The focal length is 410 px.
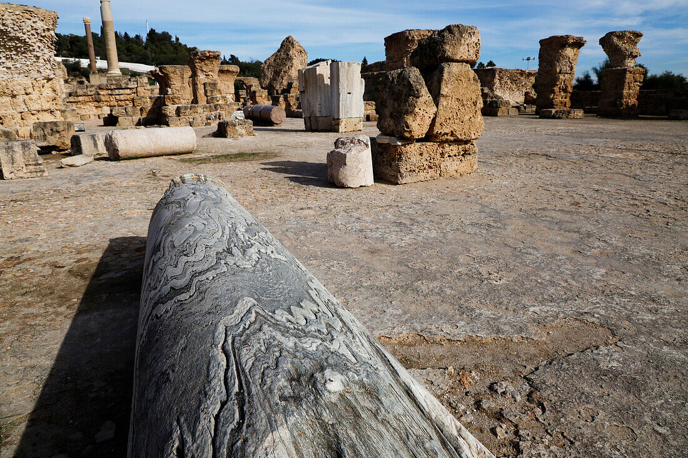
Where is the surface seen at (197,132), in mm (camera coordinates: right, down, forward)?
(-4540, -3001, 12688)

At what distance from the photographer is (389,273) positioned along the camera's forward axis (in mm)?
2969

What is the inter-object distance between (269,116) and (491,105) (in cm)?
1008

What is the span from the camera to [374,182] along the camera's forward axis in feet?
19.1

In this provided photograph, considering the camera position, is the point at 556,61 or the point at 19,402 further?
the point at 556,61

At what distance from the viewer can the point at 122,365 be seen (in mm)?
2033

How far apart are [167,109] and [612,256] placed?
14.4 meters

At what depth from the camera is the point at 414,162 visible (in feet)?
18.6

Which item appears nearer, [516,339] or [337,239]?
[516,339]

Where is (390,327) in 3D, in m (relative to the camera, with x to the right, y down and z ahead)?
(0.26, 0.55, 2.30)

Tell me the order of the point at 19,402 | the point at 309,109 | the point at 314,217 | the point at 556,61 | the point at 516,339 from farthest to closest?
the point at 556,61 > the point at 309,109 > the point at 314,217 > the point at 516,339 > the point at 19,402

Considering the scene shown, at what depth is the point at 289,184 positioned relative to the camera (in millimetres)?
5785

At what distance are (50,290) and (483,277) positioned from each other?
9.75 ft

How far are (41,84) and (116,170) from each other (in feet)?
19.4

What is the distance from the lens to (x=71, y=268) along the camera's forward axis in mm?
3125

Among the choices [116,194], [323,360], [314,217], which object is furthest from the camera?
[116,194]

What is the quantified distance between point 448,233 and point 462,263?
702 millimetres

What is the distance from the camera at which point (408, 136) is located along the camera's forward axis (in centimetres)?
547

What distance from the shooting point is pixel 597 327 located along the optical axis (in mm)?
2234

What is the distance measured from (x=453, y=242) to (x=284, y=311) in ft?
8.18

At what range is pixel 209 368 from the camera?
108 cm

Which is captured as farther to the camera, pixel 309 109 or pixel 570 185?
pixel 309 109

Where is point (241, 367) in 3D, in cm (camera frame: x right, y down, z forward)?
(-27, 36, 107)
